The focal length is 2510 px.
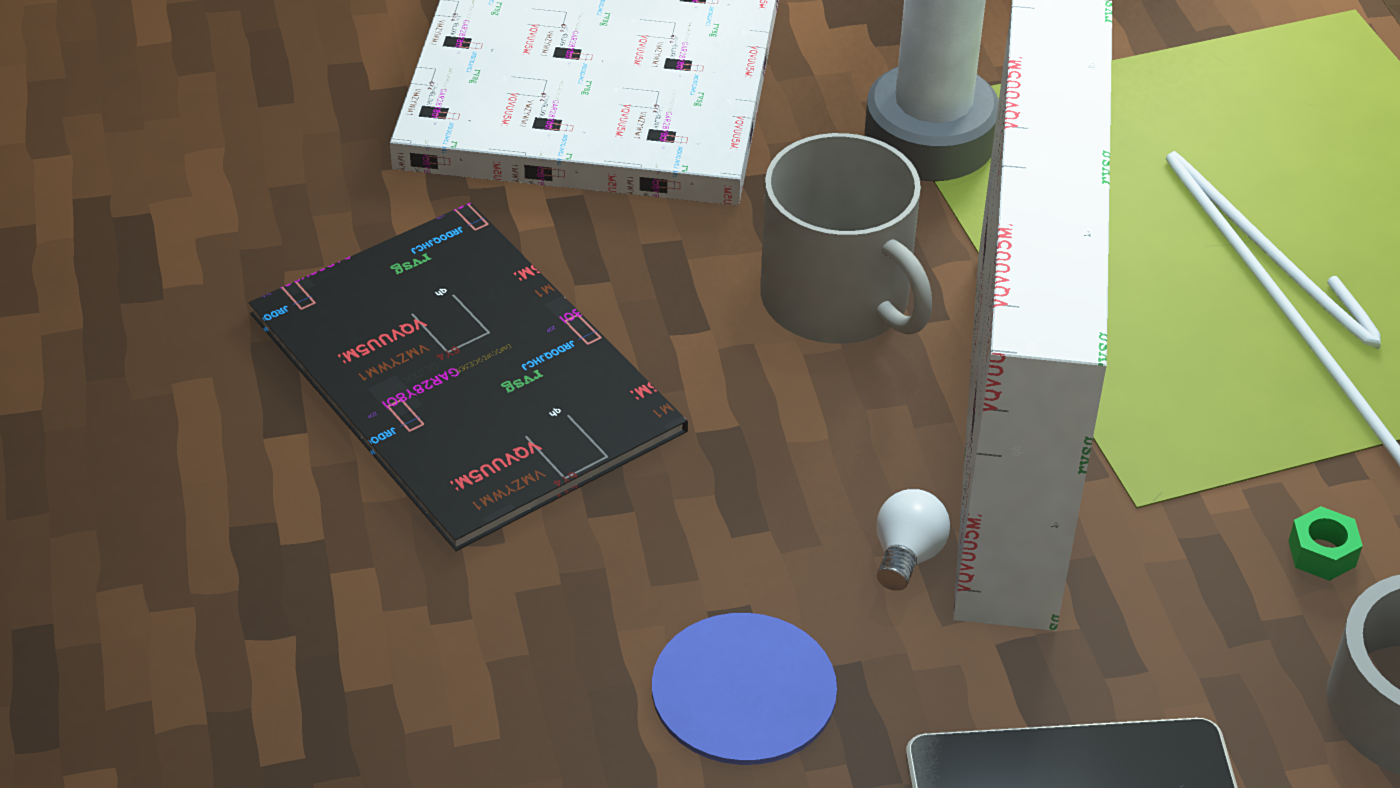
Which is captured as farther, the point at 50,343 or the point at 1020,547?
the point at 50,343

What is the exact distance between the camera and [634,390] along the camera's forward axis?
138.0cm

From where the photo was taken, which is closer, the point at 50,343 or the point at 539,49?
the point at 50,343

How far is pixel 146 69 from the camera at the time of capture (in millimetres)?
1583

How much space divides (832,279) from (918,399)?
0.082 meters

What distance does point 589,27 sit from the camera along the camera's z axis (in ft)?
5.202

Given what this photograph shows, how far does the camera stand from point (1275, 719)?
1242 millimetres

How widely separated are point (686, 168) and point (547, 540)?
0.284 metres

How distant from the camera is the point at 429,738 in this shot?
4.018 ft

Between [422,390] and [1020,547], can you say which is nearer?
[1020,547]

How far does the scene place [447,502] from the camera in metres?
1.320

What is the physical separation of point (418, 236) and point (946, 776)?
47.2cm

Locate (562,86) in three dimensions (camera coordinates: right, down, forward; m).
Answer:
(-0.084, -0.189, 1.544)

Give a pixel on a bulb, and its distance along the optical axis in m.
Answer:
[909, 534], 1.282 m

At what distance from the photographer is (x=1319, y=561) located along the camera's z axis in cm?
129.9

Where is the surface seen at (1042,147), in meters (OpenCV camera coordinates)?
(0.170, -0.122, 1.246)

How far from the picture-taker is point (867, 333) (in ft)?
4.662

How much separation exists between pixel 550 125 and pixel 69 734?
491mm
